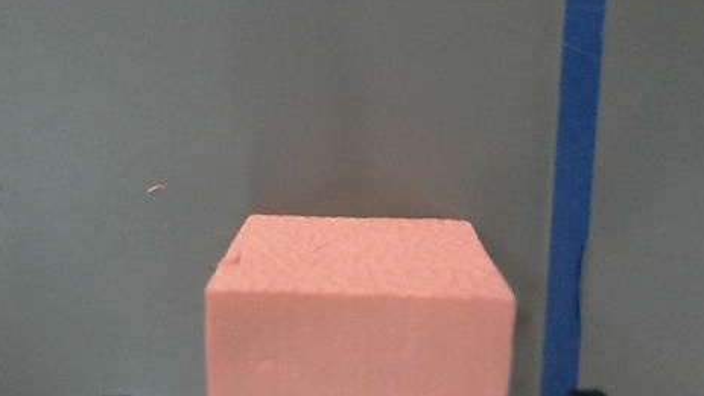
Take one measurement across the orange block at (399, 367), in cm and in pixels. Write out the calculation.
Real size ~ 5.9 cm
Opposite edges: (207, 367), (510, 367)
Apparent size = 510 - 207 = 303 px
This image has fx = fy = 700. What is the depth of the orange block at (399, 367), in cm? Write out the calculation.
Depth = focal length * real size / apparent size = 700 * 5.9 / 303 = 13.6 cm
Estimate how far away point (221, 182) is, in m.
0.20
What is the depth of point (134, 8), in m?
0.19
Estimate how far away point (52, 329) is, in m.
0.20
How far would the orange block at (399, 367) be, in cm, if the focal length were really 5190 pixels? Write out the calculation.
Depth = focal length * real size / apparent size = 5190 * 5.9 / 303 = 101.1 cm
